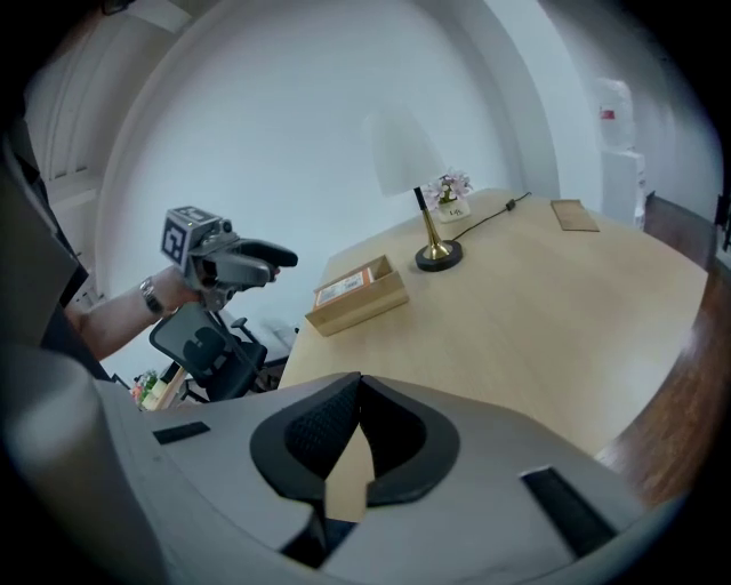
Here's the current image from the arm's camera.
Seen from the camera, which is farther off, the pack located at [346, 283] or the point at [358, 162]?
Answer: point at [358, 162]
